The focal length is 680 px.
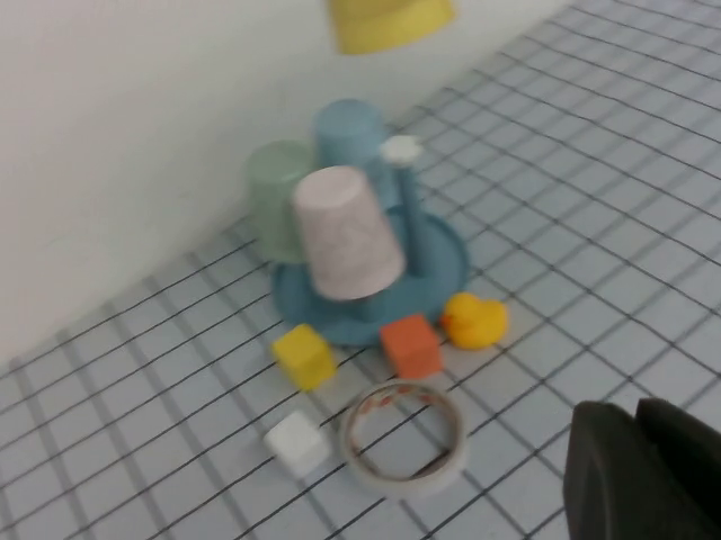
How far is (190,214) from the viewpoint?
67.1 cm

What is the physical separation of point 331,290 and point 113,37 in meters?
0.268

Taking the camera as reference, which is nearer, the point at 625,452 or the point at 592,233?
the point at 625,452

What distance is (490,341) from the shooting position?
0.548 m

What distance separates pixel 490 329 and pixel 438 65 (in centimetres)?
39.3

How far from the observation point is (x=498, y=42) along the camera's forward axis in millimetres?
869

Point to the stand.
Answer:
[446, 263]

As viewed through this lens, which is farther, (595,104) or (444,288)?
(595,104)

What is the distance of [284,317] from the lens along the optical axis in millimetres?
607

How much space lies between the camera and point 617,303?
56.0cm

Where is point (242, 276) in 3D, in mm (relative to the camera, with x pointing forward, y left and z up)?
(658, 115, 0)

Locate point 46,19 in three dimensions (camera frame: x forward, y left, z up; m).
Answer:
(0.513, 0.235, 0.191)

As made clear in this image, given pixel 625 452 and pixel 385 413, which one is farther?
pixel 385 413

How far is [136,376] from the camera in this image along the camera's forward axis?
58.7 cm

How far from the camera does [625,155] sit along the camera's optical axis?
0.698 m

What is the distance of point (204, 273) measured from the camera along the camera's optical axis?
670 mm

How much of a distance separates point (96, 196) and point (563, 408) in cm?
42.4

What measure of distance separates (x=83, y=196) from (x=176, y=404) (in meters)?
0.198
